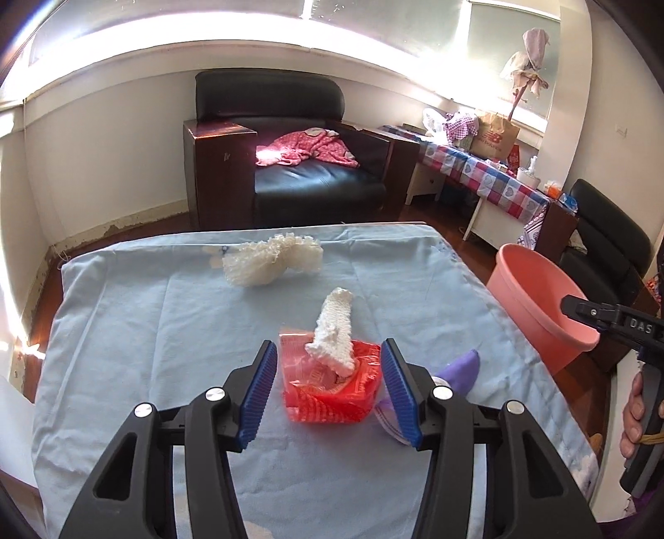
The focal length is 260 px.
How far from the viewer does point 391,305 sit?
0.844 feet

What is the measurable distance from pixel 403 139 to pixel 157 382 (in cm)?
106.9

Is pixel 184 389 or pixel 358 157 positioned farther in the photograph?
pixel 358 157

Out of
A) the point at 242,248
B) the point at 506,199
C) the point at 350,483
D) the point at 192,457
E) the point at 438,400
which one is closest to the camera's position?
the point at 192,457

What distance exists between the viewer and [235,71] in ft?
2.781

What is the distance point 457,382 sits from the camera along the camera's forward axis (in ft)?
0.551

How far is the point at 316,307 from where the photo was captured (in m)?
0.240

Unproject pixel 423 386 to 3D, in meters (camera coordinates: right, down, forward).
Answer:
(0.032, 0.036, 0.078)

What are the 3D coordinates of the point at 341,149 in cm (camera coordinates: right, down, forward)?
(5.5, -62.4, 109.2)

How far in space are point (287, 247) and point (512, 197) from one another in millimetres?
1424

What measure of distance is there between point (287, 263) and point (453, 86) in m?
2.508

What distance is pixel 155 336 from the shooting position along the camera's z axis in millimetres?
182

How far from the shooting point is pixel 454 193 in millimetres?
1883

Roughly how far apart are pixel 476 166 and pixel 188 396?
64.09 inches

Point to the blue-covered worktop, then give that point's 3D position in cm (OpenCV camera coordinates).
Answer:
[145,314], at (-17.5, 3.2, 19.5)

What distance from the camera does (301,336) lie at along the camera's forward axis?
0.593 feet

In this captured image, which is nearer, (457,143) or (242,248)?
(242,248)

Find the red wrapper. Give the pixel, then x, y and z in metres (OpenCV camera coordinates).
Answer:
[332,381], at (0.001, 0.065, 0.158)

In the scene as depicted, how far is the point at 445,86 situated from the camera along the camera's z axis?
1.587 meters
